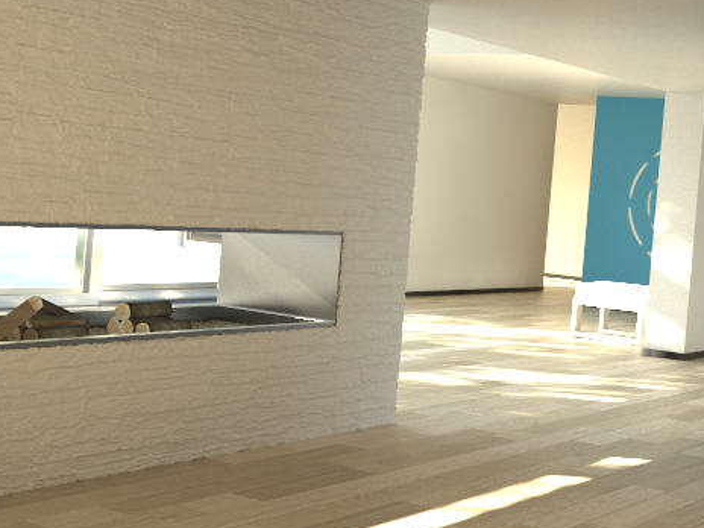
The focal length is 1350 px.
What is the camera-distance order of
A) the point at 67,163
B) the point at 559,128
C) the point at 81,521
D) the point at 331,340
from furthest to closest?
the point at 559,128
the point at 331,340
the point at 67,163
the point at 81,521

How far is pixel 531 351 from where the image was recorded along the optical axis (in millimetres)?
9535

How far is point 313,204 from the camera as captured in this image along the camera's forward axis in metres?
5.63

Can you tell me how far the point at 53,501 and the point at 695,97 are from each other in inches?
253

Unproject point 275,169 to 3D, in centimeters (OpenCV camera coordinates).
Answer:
(-30, -38, 540)

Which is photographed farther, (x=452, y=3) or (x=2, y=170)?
(x=452, y=3)

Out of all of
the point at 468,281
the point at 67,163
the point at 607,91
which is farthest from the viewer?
the point at 468,281

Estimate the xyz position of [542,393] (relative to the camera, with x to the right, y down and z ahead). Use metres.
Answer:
(1.07, 0.73, 7.53)

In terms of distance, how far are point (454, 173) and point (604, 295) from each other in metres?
3.63

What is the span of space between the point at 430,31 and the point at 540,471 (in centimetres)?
613

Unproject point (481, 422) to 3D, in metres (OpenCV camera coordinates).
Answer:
(0.62, 0.76, 6.46)

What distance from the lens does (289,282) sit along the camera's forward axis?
19.7ft

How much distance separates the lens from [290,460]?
5.32m

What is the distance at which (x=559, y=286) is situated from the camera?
16.8 m

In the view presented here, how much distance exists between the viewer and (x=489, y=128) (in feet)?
46.9

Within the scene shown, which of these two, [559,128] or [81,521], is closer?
[81,521]

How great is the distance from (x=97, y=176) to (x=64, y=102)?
0.95ft

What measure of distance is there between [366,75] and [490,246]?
8896 millimetres

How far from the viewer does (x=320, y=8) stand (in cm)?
554

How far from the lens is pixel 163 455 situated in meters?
5.08

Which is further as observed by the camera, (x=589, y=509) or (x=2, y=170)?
(x=589, y=509)

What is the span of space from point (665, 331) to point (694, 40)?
354 cm

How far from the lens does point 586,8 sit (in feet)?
19.2
